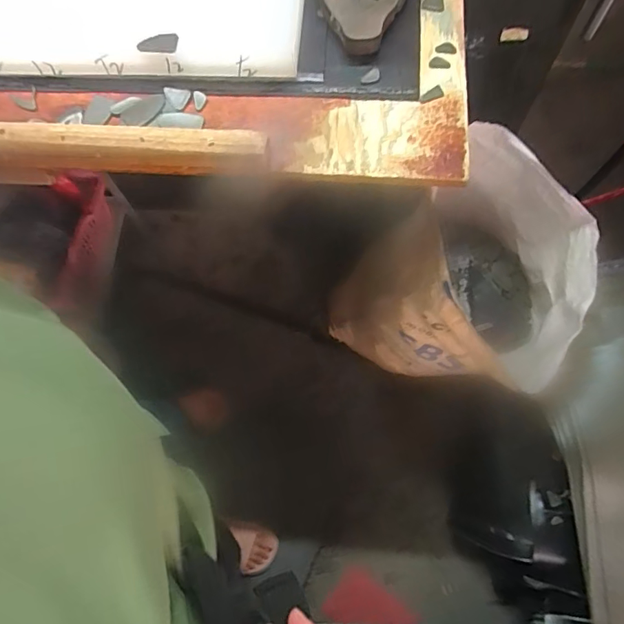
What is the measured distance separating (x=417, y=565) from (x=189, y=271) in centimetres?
101.3

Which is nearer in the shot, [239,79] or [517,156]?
[239,79]

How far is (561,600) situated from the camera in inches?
40.57

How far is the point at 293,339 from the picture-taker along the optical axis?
140.7 centimetres

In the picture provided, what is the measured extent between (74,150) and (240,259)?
952mm

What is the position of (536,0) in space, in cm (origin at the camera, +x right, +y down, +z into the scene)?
(35.5, -49.4, 75.2)

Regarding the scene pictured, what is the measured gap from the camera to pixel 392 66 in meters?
0.503

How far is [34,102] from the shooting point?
0.516 metres

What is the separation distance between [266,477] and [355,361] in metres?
0.431

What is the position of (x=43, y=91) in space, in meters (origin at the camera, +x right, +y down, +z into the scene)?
(-0.293, -0.241, 0.519)

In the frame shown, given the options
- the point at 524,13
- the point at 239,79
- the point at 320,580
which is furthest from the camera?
the point at 320,580

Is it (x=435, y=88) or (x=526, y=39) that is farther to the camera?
(x=526, y=39)

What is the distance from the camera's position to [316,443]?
1391 mm

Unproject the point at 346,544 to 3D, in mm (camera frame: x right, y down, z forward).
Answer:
(94, 631, 1289)

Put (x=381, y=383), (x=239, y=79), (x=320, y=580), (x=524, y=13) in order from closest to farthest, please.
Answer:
(x=239, y=79)
(x=524, y=13)
(x=320, y=580)
(x=381, y=383)

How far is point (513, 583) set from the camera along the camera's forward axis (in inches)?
40.83

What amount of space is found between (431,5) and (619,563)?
101.3 centimetres

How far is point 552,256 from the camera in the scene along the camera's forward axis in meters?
0.939

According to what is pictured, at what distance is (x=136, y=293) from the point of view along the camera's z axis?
4.592 feet

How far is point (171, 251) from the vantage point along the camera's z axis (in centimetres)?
160.7

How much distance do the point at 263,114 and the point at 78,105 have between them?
7.99 inches

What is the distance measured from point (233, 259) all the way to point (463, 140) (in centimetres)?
102.4

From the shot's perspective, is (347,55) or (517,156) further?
(517,156)
